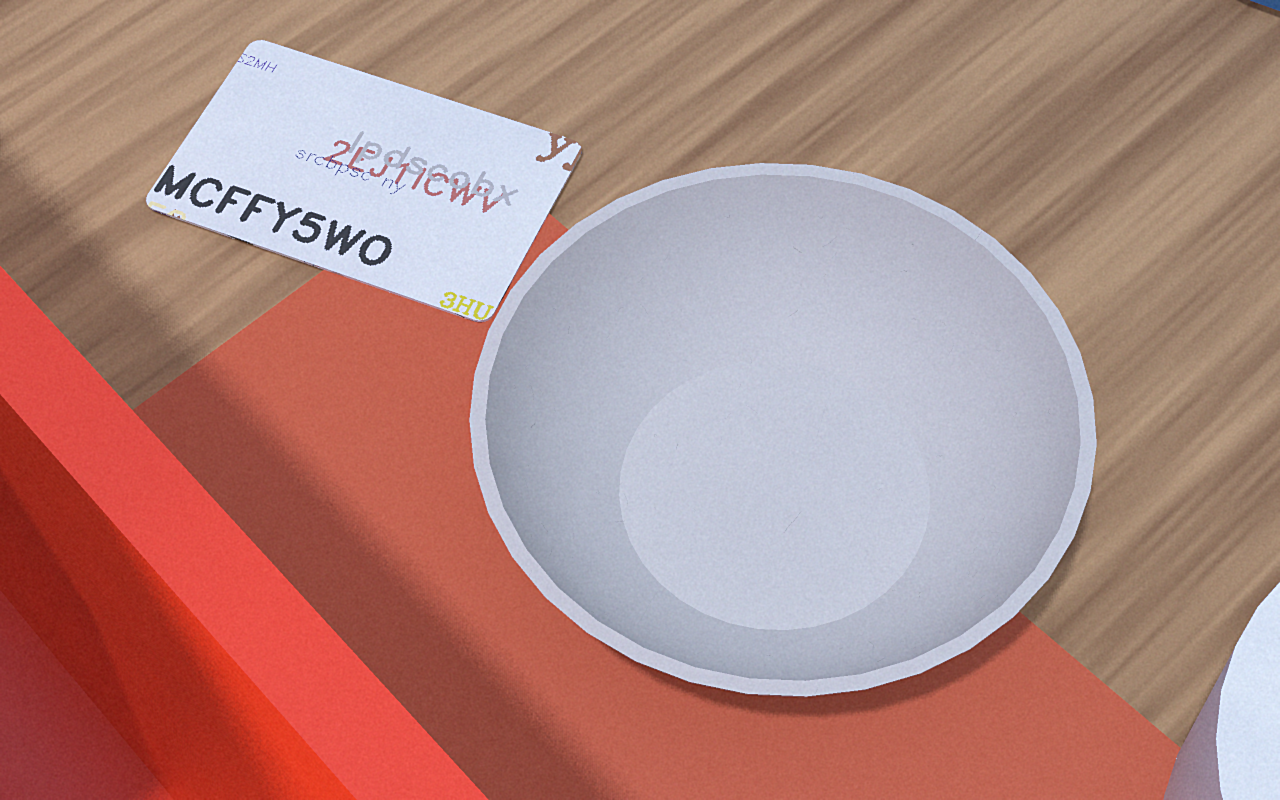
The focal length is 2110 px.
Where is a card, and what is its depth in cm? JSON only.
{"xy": [367, 179], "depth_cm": 48.0}
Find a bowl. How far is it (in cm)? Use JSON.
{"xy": [783, 429], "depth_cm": 44.0}
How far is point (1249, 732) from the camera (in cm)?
35.6
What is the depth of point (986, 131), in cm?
49.0
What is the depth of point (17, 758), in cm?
40.3
